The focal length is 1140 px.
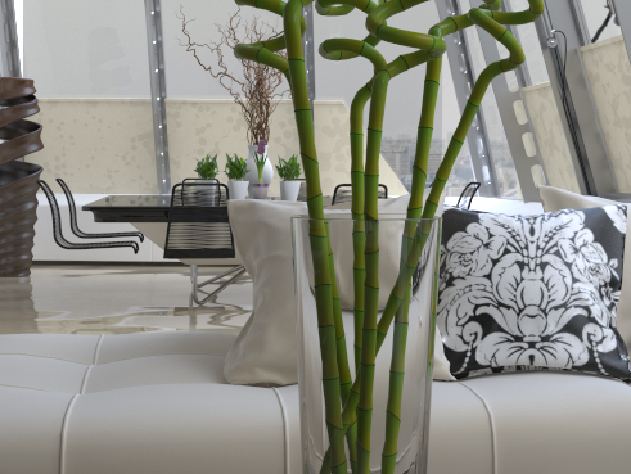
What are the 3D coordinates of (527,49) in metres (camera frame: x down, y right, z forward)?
(-1.60, 1.81, 9.57)

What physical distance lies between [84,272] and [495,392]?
890 cm

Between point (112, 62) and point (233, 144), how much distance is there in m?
1.50

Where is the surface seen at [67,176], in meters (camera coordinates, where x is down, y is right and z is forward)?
(-0.65, -2.61, 12.39)

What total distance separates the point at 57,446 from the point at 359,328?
119cm

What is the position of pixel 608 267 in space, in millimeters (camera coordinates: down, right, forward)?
(84, 785, 3007)

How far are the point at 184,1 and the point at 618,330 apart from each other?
9271mm

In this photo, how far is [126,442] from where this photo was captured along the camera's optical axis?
2452mm

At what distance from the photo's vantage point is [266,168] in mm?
9093

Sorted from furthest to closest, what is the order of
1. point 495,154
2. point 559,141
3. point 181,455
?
1. point 495,154
2. point 559,141
3. point 181,455

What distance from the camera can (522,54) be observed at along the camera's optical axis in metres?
1.40

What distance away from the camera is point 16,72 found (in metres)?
12.1

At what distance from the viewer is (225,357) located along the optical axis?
3.20 meters

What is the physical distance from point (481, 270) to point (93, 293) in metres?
6.80

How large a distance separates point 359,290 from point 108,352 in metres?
2.09

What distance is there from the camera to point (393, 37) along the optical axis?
1345 mm

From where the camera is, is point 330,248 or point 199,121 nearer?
point 330,248

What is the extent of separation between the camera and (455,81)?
11338 millimetres

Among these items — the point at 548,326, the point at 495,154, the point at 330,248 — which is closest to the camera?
the point at 330,248

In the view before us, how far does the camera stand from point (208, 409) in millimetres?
2555

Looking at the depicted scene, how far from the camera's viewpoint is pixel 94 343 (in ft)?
11.5

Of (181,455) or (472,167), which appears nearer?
(181,455)

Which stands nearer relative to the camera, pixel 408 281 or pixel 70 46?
pixel 408 281
